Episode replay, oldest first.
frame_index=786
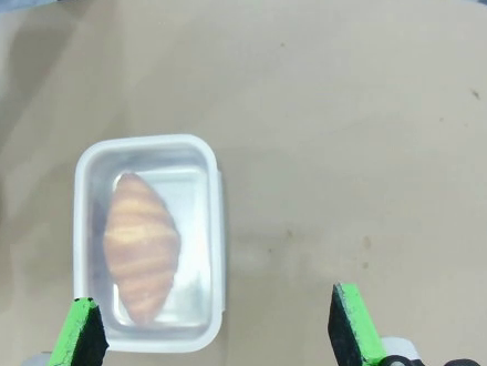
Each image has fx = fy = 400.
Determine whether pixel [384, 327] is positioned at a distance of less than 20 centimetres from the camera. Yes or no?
No.
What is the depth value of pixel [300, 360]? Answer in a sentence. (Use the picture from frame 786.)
Its depth is about 36.8 centimetres.
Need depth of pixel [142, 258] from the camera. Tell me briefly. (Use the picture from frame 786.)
Roughly 35.0 centimetres from the viewpoint.
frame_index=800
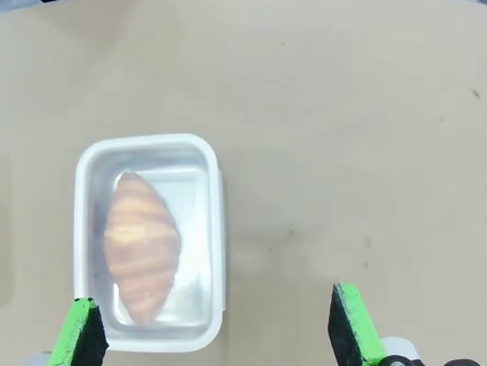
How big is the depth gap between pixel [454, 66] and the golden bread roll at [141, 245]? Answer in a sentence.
It's 7.1 centimetres deeper.
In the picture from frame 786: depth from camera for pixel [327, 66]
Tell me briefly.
Roughly 42.4 centimetres.
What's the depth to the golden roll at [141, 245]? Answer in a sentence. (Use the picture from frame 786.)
The golden roll at [141, 245] sits about 35.0 centimetres away.
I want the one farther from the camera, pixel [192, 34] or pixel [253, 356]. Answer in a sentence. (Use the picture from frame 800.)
The more distant is pixel [192, 34].
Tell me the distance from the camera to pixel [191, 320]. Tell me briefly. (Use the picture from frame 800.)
Approximately 37.7 centimetres.
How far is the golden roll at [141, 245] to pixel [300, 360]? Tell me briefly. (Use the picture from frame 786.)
About 19.0 centimetres, straight-line.
